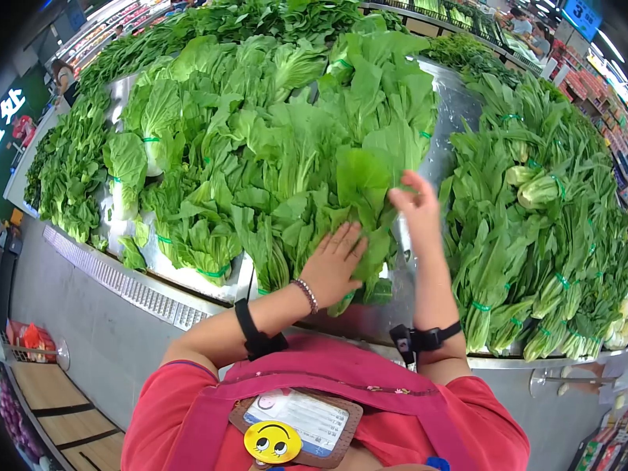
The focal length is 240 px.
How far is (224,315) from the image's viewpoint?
319 mm

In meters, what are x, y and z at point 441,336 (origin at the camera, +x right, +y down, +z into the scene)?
(0.204, 0.161, 0.325)

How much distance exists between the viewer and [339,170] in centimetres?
38.5

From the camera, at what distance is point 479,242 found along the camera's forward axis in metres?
0.394

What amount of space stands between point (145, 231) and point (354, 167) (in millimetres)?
611

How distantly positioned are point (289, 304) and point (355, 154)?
0.827 ft

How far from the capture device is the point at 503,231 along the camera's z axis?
350mm

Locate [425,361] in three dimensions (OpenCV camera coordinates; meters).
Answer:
(0.186, 0.211, 0.333)

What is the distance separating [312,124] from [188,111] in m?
0.322

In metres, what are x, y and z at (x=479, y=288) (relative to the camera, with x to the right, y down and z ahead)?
(0.339, 0.106, 0.403)

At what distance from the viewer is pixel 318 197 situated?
409mm

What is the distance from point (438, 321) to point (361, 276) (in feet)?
0.533

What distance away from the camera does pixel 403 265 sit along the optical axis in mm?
512

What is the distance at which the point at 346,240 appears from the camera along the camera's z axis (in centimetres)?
40.8

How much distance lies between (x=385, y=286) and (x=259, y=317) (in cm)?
30.5

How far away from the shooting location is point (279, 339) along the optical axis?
36.8 centimetres

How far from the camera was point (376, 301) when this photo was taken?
51.5 cm

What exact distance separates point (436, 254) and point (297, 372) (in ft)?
0.863
